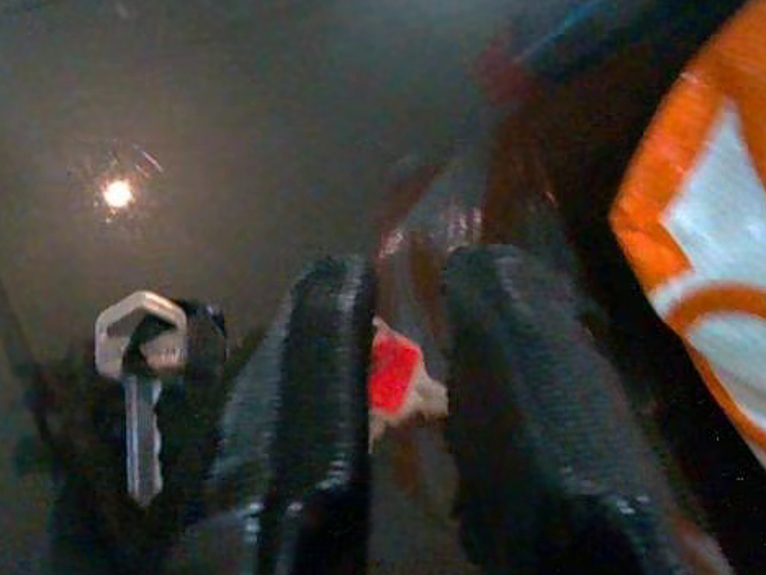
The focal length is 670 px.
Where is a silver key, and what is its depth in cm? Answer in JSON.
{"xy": [164, 353], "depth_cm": 16.1}
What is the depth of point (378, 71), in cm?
22.3
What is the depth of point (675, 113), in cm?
19.9
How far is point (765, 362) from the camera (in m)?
0.180
